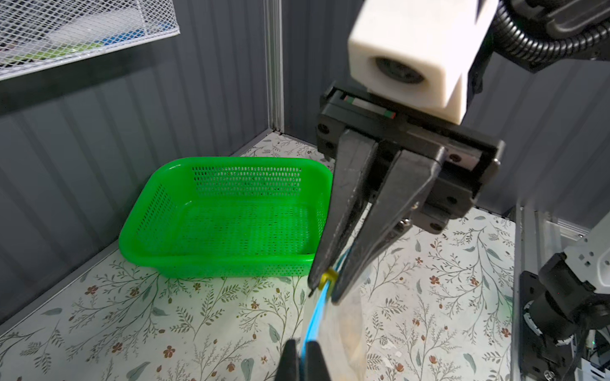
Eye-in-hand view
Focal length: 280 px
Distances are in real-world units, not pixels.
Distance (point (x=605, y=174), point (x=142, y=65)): 95 cm
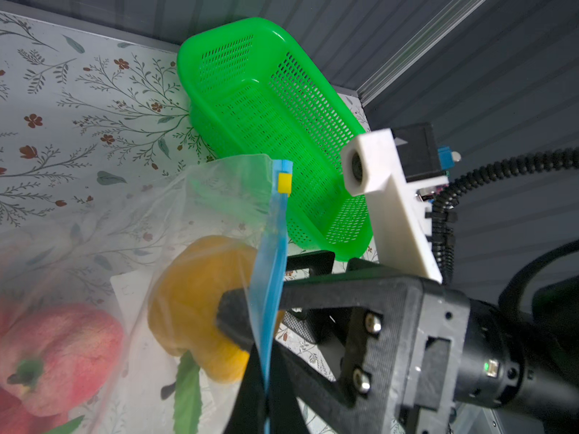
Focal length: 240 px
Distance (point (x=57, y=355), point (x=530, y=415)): 32 cm
